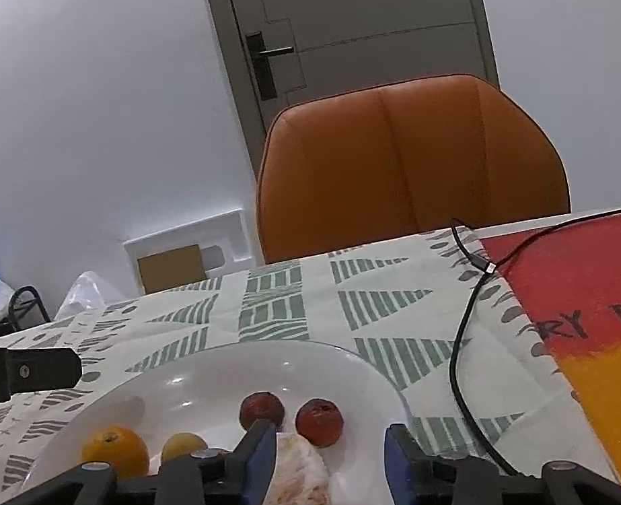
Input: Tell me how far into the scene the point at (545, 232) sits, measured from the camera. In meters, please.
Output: 0.476 m
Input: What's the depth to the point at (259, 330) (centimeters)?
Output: 40.5 cm
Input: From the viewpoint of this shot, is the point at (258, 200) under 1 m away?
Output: Yep
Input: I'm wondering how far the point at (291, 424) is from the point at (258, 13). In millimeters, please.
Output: 1611 mm
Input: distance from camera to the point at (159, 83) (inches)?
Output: 65.1 in
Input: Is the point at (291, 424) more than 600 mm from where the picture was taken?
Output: Nope
